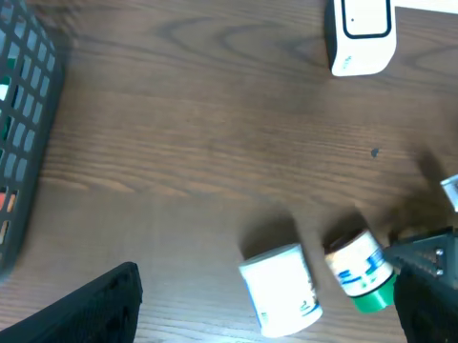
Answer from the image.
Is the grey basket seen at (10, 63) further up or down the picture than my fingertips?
up
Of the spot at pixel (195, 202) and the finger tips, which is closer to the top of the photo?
the spot at pixel (195, 202)
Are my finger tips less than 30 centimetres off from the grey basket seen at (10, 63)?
no
